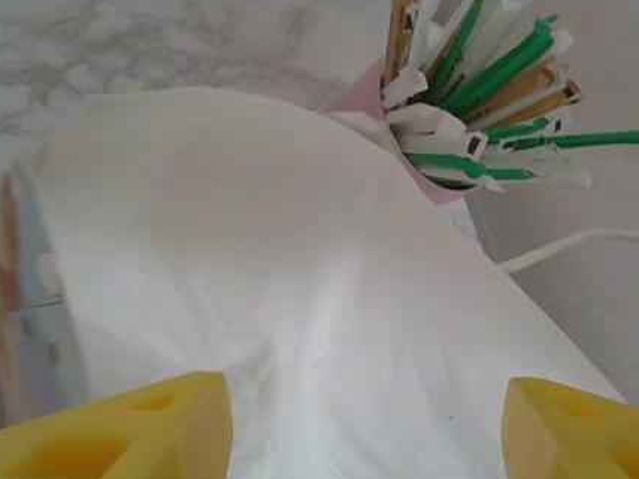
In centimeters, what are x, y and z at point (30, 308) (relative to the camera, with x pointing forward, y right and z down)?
(14.0, -6.6, 1.6)

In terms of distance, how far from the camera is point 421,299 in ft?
0.593

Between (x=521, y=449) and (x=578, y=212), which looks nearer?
(x=521, y=449)

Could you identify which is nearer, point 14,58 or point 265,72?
point 14,58

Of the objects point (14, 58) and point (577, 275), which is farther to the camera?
point (577, 275)

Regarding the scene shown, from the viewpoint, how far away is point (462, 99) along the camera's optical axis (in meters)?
0.388

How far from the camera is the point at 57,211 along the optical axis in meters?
0.131

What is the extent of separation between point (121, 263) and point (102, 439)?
2.71 inches

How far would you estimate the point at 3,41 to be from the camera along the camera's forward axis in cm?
40.3

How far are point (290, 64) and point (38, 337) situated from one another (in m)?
0.428

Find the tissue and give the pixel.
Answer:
(335, 317)

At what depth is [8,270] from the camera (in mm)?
155

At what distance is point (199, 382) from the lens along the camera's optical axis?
86 mm

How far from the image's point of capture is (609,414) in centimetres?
7.3

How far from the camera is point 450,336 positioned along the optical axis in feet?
0.595

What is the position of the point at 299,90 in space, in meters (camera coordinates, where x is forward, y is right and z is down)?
(0.524, -0.017, -0.134)

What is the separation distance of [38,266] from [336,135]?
0.089 m

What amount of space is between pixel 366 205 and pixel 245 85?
13.65 inches
